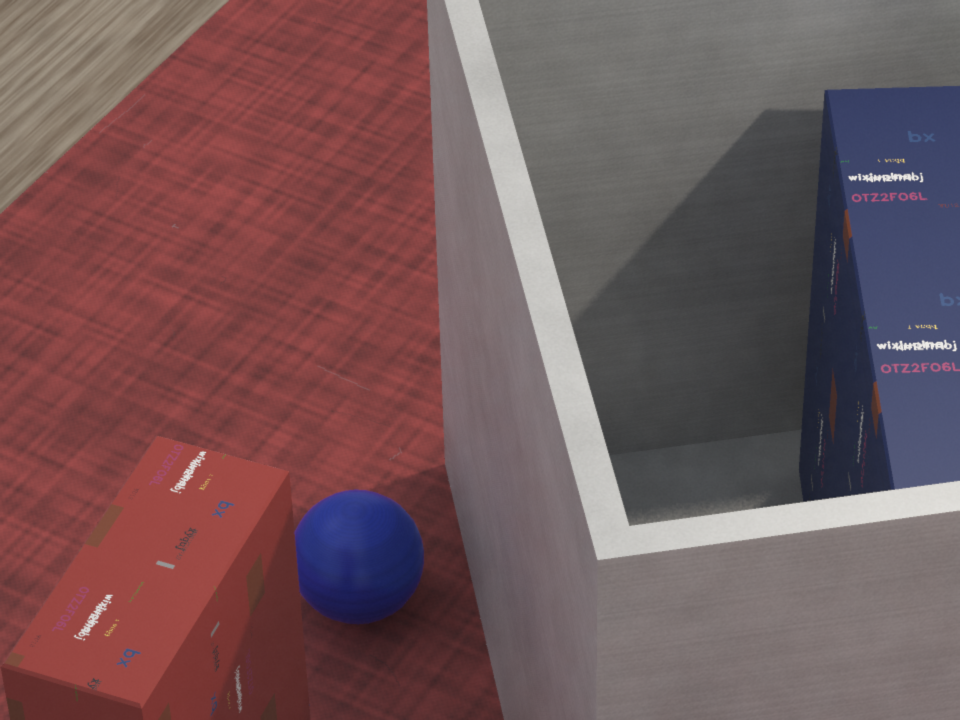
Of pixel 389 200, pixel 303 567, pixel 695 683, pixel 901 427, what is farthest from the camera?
pixel 389 200

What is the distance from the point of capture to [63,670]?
0.767 metres

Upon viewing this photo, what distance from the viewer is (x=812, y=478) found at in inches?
39.89

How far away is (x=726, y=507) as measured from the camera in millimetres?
1044

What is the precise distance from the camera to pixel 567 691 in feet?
2.674

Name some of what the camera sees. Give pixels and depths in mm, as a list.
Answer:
- ball (358, 556): 984 mm

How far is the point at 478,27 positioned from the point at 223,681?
0.658 feet

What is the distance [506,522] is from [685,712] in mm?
147

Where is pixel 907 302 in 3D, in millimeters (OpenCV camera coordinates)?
(119, -16, 875)

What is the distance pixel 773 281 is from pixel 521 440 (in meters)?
0.203

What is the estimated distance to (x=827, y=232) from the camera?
37.41 inches

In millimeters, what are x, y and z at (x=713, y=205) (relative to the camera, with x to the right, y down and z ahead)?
(74, -49, 996)

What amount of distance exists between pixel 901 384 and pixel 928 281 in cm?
4.4

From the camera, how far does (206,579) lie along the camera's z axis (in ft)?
2.586

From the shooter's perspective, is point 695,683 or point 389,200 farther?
point 389,200

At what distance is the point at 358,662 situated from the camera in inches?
39.40

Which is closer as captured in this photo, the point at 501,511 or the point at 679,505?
the point at 501,511

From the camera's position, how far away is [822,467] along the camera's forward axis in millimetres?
983
